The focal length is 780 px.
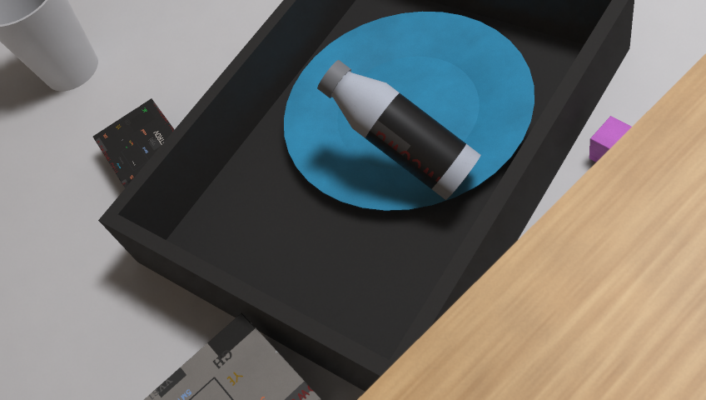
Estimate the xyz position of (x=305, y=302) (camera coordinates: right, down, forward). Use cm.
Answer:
(-4.0, 8.6, 66.0)

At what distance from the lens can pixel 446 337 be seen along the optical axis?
0.28 meters

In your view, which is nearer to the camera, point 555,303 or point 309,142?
point 555,303

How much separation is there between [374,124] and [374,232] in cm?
10.2

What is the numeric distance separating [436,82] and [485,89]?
50 millimetres

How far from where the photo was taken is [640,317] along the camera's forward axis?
26.9 centimetres

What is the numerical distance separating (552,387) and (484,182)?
0.43 m

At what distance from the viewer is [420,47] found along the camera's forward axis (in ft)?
2.56

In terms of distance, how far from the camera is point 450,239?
26.04 inches

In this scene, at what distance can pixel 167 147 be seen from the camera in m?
0.69

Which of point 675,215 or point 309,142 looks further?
point 309,142

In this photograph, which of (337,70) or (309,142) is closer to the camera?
(337,70)

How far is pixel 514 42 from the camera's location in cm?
76.4

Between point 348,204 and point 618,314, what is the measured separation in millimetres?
445

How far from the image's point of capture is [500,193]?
1.937 feet

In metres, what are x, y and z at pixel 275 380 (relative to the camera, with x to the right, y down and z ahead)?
(-0.056, 0.132, 0.571)

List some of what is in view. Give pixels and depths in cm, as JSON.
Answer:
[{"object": "plate", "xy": [433, 77], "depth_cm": 75.8}, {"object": "box", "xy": [133, 140], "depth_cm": 77.2}, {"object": "bottle", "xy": [400, 129], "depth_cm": 62.9}]

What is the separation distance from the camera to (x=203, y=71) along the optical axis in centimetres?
84.4
